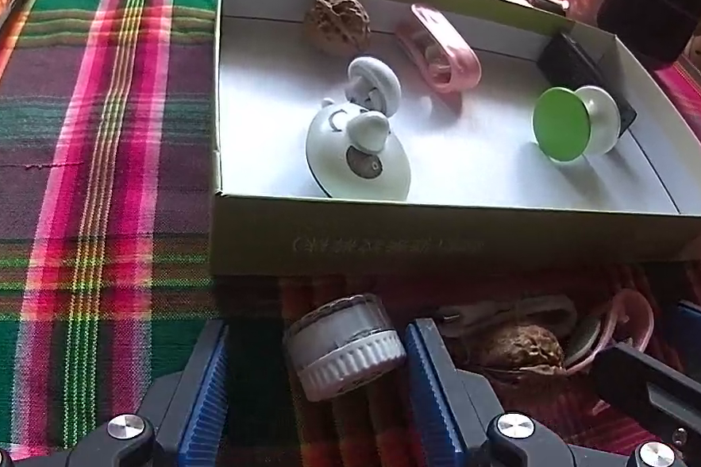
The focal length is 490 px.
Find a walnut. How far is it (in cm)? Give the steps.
Location: (338, 25)
Edges: (303, 25), (369, 25)
Size in pixels = 369 - 303 = 66 px
True size: about 2.8 cm
Distance = focal length * true size / size in pixels = 490 * 2.8 / 66 = 20.8 cm
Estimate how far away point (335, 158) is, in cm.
14.6
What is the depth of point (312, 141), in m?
0.150
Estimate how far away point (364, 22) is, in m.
0.200
